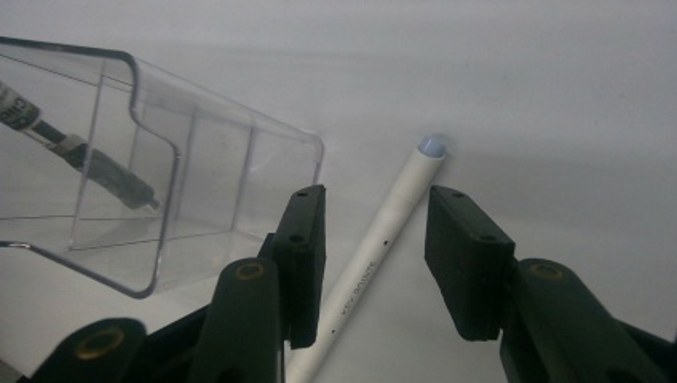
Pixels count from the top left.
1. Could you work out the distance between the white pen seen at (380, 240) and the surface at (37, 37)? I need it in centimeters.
28.7 cm
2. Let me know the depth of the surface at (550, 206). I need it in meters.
0.134 m
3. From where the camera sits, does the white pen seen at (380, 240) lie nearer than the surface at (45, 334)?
yes
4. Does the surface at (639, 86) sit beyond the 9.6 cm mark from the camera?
yes
